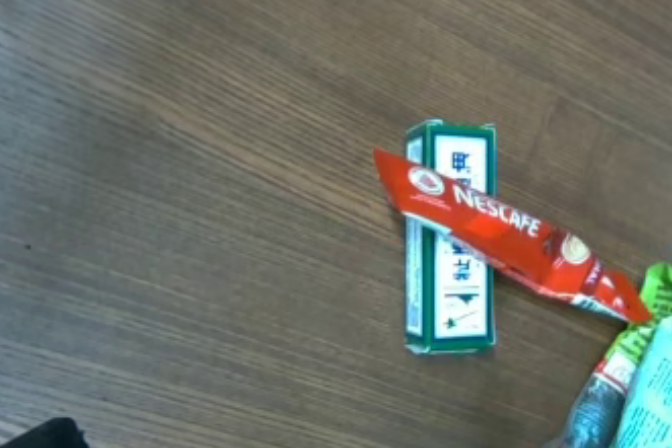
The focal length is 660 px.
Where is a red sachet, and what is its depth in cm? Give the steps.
Pixel: (526, 248)
Opposite edges: (495, 269), (522, 214)
Size in the image = √((522 − 495)² + (269 − 214)²) = 61 px
True size ≈ 2.6 cm
Distance from the camera = focal length × true size ÷ size in the image = 660 × 2.6 ÷ 61 = 28.1 cm
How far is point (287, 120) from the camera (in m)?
0.281
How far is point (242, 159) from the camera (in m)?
0.275
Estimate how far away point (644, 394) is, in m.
0.288
